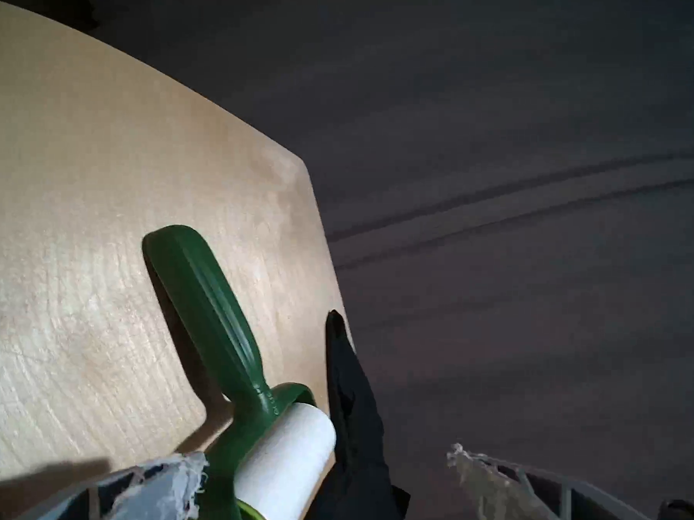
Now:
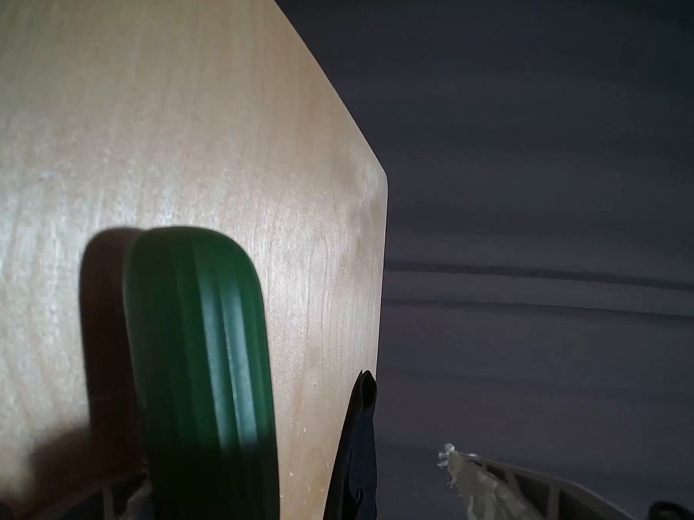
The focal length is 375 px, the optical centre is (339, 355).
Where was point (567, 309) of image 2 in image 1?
[512, 221]
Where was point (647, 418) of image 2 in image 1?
[617, 294]
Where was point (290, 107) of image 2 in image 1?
[211, 143]
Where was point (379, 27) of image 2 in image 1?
[268, 27]
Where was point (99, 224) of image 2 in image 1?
[141, 234]
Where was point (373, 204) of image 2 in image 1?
[296, 185]
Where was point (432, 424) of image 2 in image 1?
[428, 360]
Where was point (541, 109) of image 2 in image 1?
[432, 52]
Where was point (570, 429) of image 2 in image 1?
[550, 326]
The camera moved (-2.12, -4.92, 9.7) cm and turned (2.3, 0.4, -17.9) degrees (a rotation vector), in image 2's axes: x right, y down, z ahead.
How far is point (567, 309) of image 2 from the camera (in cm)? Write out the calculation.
In image 1: (512, 221)
Lens distortion: too large to triangulate
Depth ~ 84.2 cm
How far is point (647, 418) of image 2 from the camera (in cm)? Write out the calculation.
In image 1: (617, 294)
Lens distortion: too large to triangulate
Depth ~ 84.0 cm
